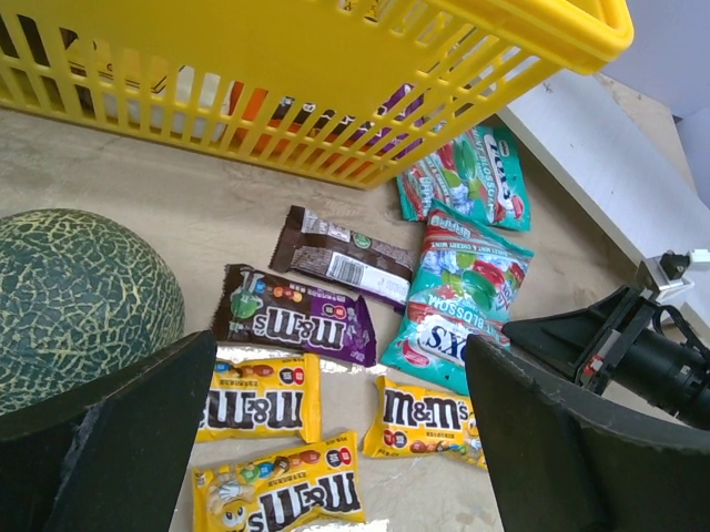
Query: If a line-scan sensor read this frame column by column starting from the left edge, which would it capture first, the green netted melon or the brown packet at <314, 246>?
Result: The green netted melon.
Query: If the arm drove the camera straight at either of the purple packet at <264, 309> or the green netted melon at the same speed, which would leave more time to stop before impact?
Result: The purple packet.
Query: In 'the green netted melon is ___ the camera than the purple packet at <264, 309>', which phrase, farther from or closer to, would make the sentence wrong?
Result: Farther from.
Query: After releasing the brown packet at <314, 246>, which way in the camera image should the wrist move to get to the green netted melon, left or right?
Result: Left.
